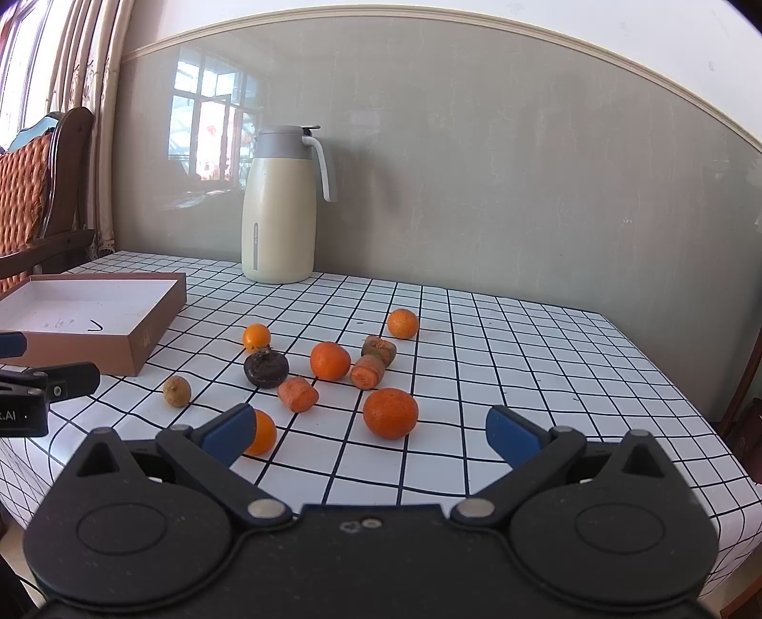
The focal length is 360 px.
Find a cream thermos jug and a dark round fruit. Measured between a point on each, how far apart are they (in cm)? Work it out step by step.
Cream thermos jug: at (279, 198), depth ≈ 55.1 cm
Dark round fruit: at (265, 368), depth ≈ 32.1 cm
Difference across the image ≈ 25.5 cm
Depth difference = 55.1 − 32.1 = 23.0 cm
Distance = √(difference across the image² + depth difference²) = √(25.5² + 23.0²) = 34.3 cm
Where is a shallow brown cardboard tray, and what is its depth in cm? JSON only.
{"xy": [120, 355], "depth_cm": 29.4}
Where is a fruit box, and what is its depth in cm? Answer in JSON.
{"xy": [109, 321], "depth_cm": 40.1}
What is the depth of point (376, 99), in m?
0.588
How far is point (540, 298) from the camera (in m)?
0.676
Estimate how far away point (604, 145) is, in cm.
53.6
